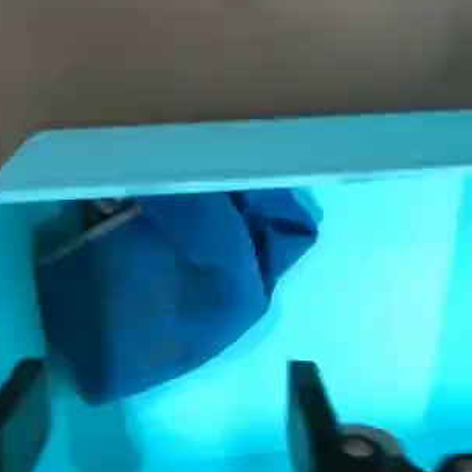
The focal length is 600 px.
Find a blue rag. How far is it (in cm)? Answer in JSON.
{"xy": [166, 280], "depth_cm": 30.4}
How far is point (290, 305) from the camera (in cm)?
33.9
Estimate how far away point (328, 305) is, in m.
0.342
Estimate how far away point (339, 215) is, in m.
0.322
